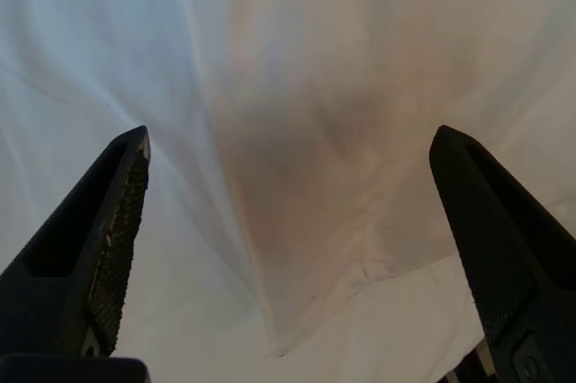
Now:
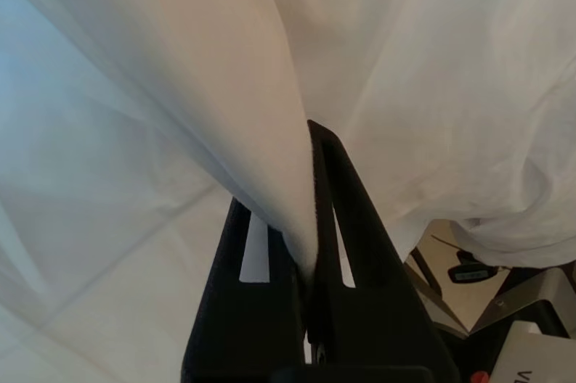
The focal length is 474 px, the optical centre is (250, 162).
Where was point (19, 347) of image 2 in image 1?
[231, 282]
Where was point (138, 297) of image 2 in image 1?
[318, 266]
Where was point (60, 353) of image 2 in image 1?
[257, 296]
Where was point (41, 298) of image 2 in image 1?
[251, 246]
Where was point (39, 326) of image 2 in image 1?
[246, 269]
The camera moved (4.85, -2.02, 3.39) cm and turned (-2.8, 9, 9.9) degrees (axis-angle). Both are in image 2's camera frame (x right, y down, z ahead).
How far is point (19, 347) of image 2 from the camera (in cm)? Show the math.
In image 1: (231, 282)
Lens distortion: small
Without the rotation = (231, 282) rotated by (2.8, -9, -9.9) degrees = (176, 267)
Shift in x = 176 - 19 = 157 px
Pixels from centre = 176 - 250 = -74 px
Depth = (focal length · move right - pixels from centre · move ahead) / shift = (474 · 4.85 - (-74) · 3.39) / 157 = (2298.9 - (-250.86)) / 157 = 2549.76 / 157 = 16.2 cm
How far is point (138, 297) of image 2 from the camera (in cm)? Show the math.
In image 1: (318, 266)
Lens distortion: small
Without the rotation = (318, 266) rotated by (2.8, -9, -9.9) degrees = (258, 234)
Shift in x = 258 - 138 = 120 px
Pixels from centre = 258 - 250 = 8 px
Depth = (focal length · move right - pixels from centre · move ahead) / shift = (474 · 4.85 - 8 · 3.39) / 120 = (2298.9 - 27.12) / 120 = 2271.78 / 120 = 18.9 cm
